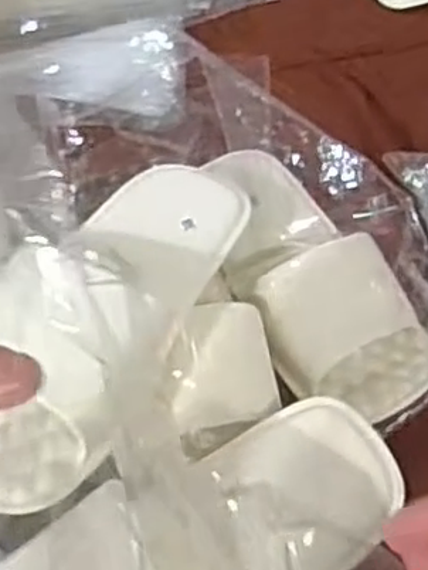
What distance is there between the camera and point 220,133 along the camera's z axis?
0.650 m

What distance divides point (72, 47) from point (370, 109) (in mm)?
265

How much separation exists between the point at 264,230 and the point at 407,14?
36.9 centimetres

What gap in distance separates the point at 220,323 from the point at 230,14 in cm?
43.3

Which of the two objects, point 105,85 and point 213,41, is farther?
point 213,41

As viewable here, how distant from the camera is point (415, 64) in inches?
31.43

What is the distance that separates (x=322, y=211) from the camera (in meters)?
0.622

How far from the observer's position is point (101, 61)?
30.27 inches

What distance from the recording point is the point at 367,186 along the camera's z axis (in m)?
0.625

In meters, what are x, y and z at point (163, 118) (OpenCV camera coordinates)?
(-0.040, -0.135, 0.722)

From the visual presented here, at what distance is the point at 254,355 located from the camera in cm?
52.6

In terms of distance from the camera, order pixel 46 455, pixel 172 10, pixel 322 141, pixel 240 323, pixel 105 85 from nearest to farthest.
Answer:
pixel 46 455
pixel 240 323
pixel 322 141
pixel 105 85
pixel 172 10

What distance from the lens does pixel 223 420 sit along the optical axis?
1.660 feet

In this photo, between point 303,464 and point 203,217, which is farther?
point 203,217

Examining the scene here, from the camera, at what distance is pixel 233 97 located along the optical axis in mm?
661

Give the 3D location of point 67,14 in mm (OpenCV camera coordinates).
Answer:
(-135, -249, 823)

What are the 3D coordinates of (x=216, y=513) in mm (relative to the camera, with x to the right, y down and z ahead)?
(2, 114, 461)

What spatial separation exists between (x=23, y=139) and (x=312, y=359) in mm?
260

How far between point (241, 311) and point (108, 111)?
0.889 feet

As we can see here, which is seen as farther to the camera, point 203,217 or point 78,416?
point 203,217

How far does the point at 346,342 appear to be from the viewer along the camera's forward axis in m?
0.540

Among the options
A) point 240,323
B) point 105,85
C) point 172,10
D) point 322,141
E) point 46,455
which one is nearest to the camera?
point 46,455

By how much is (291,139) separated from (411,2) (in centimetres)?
29.8
